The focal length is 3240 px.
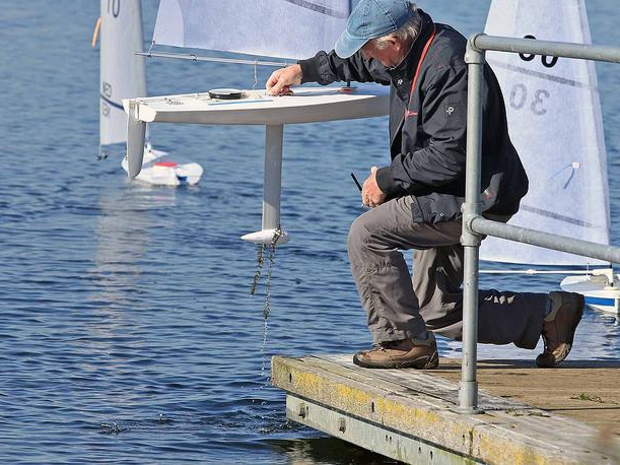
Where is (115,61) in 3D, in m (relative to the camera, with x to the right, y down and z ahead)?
(-2.27, -1.99, 37.75)

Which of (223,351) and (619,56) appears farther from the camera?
(223,351)

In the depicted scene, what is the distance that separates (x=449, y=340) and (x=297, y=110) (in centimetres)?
464

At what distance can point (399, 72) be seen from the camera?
1343 cm

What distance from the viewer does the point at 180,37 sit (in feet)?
73.1

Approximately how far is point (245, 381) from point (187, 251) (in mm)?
9196

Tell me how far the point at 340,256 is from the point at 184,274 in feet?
7.96

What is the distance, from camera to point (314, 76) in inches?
606

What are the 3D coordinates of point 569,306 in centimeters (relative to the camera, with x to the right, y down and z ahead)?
(116, 33, 1441)

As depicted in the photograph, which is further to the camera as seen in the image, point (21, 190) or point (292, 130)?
point (292, 130)

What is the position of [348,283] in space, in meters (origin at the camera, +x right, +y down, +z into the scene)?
(0.31, 0.41, 26.12)

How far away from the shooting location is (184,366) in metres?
20.1

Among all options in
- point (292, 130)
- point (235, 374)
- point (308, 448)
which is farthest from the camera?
point (292, 130)

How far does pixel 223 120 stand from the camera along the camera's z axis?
18063 millimetres

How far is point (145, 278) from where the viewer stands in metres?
26.0

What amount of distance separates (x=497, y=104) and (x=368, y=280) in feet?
3.86

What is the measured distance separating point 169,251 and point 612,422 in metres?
16.0

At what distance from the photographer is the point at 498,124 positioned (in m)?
13.1

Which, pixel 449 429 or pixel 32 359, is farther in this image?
pixel 32 359

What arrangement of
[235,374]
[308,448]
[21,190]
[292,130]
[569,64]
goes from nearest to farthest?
[308,448] < [235,374] < [569,64] < [21,190] < [292,130]

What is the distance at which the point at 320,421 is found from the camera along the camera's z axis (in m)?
14.6

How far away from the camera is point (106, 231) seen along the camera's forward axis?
30095 millimetres

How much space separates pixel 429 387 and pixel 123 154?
26526 millimetres
